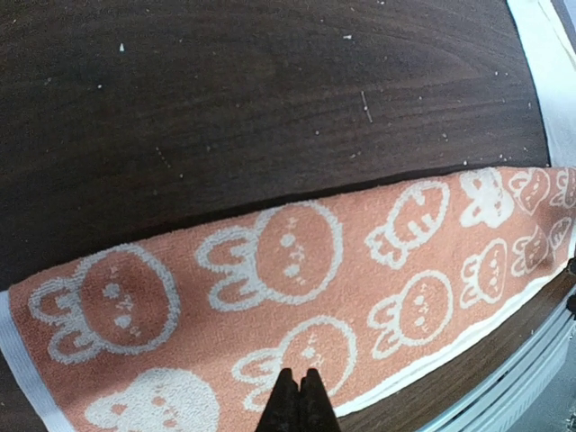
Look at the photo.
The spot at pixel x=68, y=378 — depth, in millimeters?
Close to 96 mm.

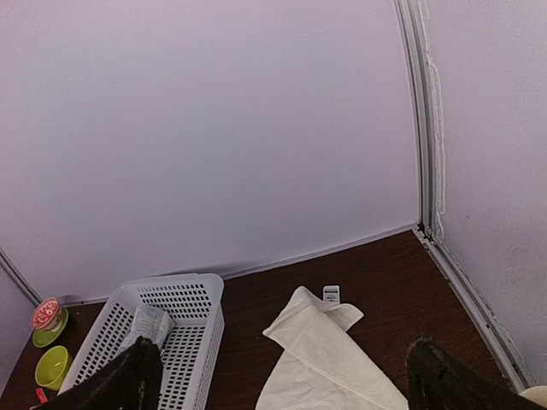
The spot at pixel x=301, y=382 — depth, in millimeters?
Close to 376 mm.

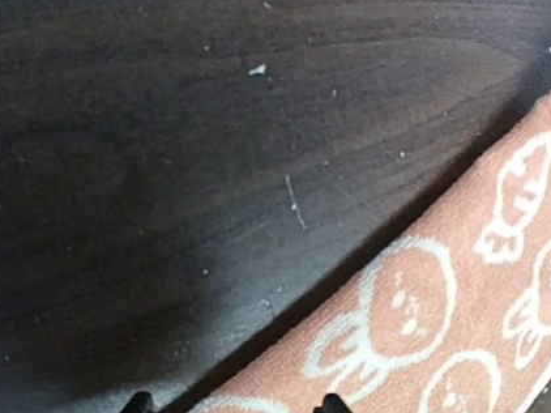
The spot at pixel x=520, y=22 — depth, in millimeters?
Close to 178 mm.

